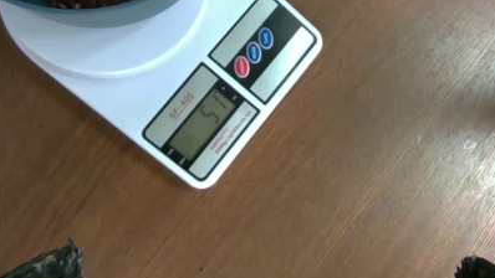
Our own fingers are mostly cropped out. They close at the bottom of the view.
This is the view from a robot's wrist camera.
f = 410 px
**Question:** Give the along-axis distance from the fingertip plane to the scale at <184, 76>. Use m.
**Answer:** approximately 0.206 metres

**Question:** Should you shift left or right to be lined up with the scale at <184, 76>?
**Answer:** left

